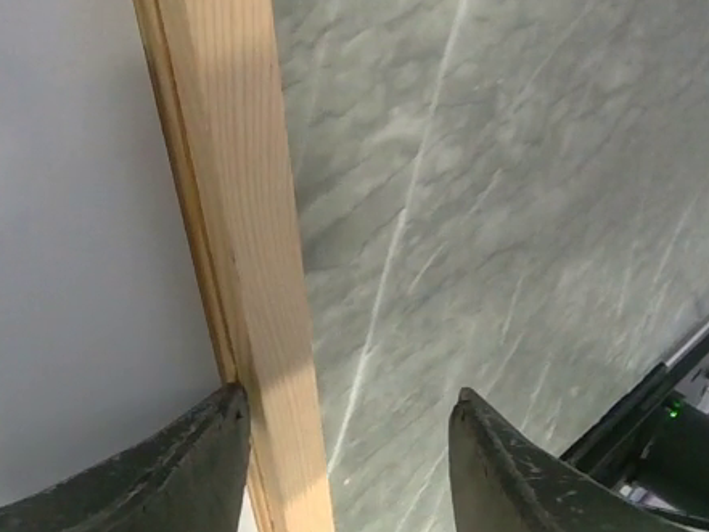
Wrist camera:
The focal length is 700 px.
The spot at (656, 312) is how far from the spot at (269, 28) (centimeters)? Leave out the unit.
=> 32.3
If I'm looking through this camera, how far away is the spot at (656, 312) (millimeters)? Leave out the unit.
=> 378
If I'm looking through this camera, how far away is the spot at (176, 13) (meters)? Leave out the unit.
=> 0.109
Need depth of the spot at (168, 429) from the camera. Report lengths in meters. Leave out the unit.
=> 0.111
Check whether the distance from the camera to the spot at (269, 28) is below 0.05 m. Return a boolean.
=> false
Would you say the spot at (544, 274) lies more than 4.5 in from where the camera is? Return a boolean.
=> true
